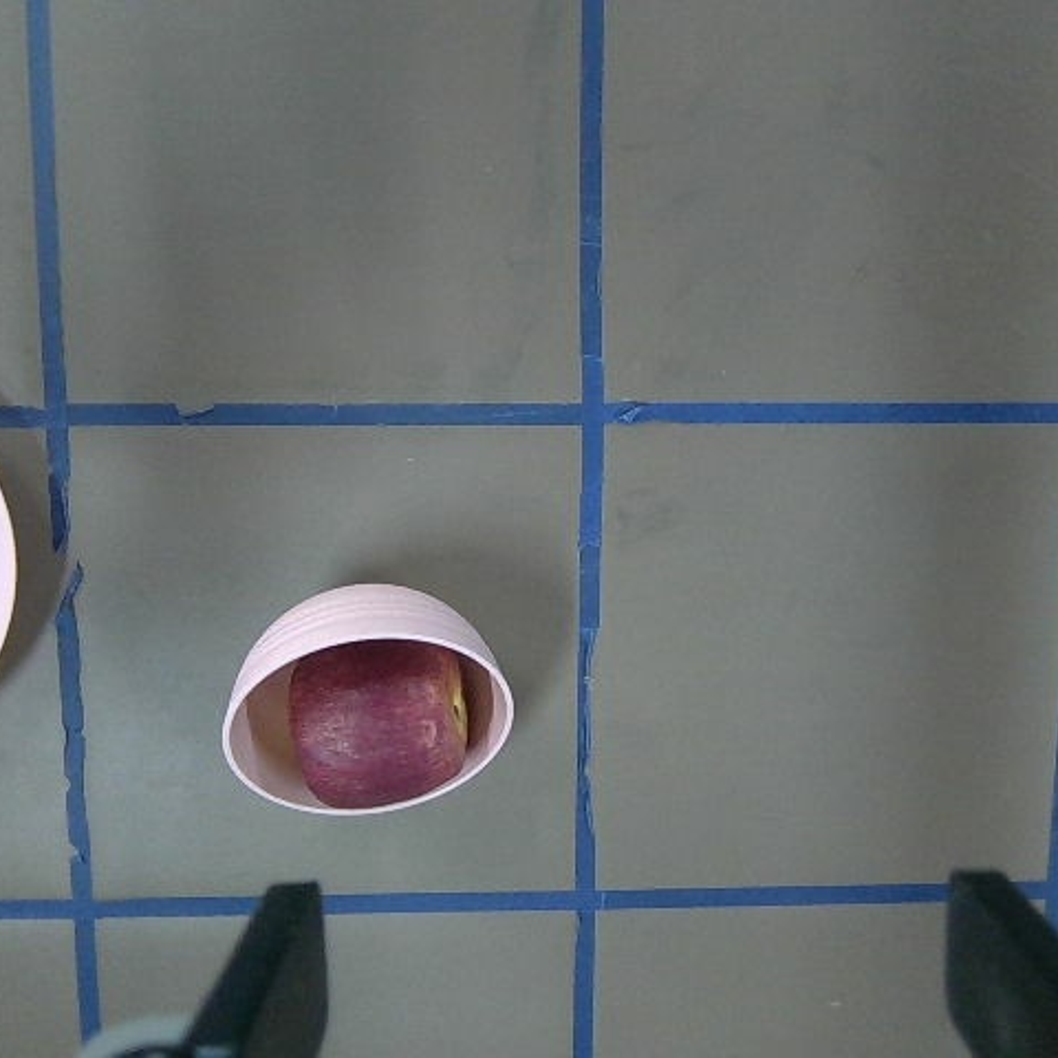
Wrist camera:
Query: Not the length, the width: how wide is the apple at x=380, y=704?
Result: ~2.8 in.
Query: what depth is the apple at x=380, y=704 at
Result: ~16.5 in.
